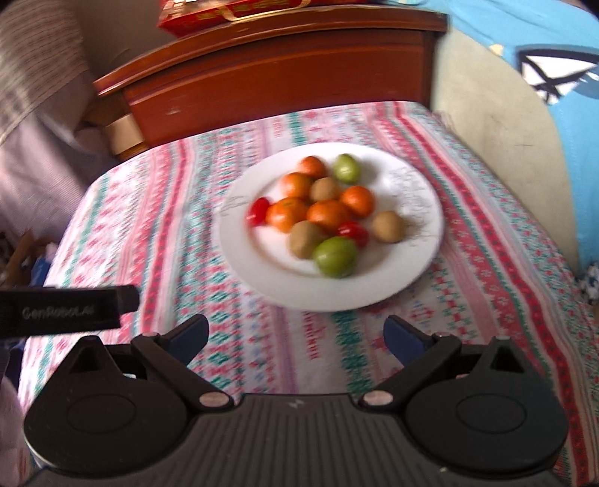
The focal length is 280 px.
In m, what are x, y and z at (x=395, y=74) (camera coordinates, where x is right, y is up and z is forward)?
(0.142, 0.253, 0.320)

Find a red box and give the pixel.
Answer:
(224, 13)

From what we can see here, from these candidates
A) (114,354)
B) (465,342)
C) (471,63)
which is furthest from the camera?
(471,63)

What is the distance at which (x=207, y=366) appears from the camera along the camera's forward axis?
0.604 ft

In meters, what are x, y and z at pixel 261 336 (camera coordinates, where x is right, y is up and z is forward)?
(-0.025, -0.060, 0.192)

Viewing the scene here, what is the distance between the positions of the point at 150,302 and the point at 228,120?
0.888 feet

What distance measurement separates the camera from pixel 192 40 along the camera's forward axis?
24.9 centimetres

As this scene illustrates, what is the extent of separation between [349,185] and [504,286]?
0.174 m

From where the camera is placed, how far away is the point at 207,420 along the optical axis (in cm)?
4.9

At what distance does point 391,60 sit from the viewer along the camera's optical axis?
30.3 centimetres

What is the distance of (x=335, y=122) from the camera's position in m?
0.350

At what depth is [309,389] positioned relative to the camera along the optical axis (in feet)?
0.542

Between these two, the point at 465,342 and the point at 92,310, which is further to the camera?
the point at 465,342

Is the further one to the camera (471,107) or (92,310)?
(471,107)

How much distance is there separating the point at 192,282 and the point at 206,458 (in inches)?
8.27

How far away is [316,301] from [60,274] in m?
0.334

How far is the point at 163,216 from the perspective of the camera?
0.960 ft

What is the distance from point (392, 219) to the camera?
0.209 metres
